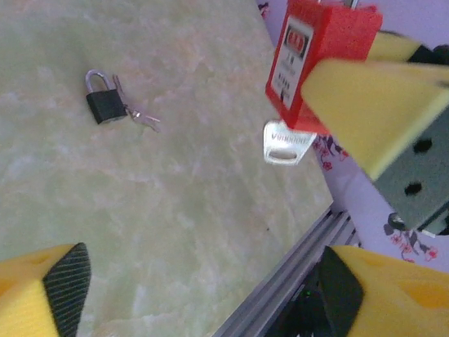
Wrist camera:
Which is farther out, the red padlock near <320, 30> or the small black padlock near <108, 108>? The small black padlock.
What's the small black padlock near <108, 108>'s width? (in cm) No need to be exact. 3 centimeters.
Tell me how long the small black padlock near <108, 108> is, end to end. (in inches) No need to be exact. 2 inches.
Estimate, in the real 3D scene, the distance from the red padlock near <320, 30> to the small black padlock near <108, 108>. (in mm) 223 millimeters.
